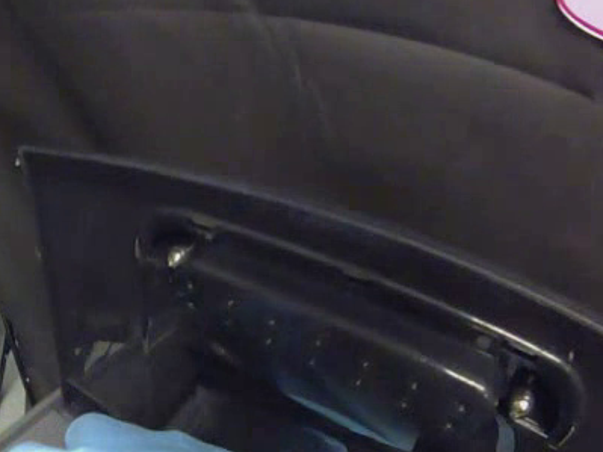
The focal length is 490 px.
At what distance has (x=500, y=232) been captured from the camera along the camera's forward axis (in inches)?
18.95

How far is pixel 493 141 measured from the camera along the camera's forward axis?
445 millimetres

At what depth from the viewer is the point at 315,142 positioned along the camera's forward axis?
20.61 inches

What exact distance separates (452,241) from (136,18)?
43.7 cm

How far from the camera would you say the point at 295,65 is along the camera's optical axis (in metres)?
0.488

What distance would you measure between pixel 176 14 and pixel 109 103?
6.70 inches

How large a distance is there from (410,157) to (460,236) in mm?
102

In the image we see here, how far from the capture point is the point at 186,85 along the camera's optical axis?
0.541 meters

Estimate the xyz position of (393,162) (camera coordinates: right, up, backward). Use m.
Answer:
(0.097, 0.074, -0.499)

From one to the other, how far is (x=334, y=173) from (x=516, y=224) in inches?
7.91

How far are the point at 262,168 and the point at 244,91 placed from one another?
10.1cm

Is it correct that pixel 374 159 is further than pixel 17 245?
No

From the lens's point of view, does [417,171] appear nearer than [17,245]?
Yes

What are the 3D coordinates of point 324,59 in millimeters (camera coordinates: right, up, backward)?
(36, 187, -473)

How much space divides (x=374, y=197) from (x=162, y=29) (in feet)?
1.010

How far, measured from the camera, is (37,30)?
55.9 cm

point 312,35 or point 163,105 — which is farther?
point 163,105

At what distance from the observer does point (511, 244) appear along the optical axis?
482mm

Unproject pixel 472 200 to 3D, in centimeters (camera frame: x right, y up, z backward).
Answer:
(17.6, 3.6, -48.2)

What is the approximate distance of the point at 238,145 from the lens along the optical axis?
558 millimetres

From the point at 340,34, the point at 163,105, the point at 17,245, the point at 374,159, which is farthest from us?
the point at 17,245

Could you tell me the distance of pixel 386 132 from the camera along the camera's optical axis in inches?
19.16

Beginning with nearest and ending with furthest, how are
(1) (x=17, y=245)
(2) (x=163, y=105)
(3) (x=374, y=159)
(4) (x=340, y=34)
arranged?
(4) (x=340, y=34) < (3) (x=374, y=159) < (2) (x=163, y=105) < (1) (x=17, y=245)
